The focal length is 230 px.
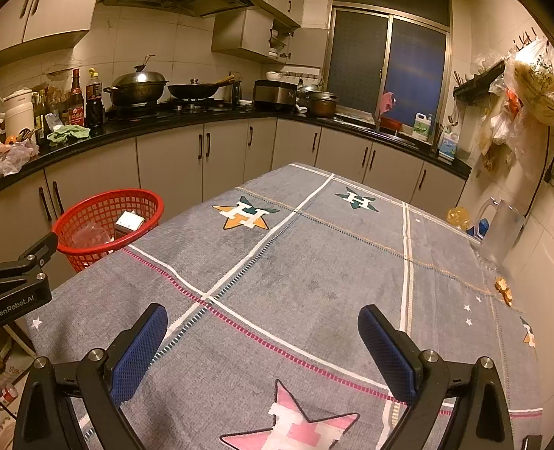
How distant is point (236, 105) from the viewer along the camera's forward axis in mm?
1609

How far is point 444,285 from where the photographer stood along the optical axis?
0.293m

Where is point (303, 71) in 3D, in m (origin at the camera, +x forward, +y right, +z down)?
(1.836, 0.270, -1.453)

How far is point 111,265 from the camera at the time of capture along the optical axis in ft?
0.725

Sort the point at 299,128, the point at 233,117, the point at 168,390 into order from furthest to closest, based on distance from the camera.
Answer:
the point at 299,128
the point at 233,117
the point at 168,390

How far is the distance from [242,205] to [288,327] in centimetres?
23.9

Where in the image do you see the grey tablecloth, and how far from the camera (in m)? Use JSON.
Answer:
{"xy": [305, 272], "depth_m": 0.277}

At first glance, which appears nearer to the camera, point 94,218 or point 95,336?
point 95,336

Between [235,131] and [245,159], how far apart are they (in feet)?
0.775

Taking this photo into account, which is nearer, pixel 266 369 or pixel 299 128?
pixel 266 369

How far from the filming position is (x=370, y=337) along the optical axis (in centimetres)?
9.0

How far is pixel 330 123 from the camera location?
1.477m

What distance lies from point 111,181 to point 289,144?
50.52 inches

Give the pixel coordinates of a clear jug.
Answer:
(500,229)

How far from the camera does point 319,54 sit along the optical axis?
1.693 metres

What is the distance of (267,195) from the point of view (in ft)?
1.447

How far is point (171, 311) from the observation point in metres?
0.193

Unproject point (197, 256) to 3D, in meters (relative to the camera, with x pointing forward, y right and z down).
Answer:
(0.267, -0.095, 0.038)

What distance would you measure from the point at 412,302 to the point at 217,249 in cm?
26.6
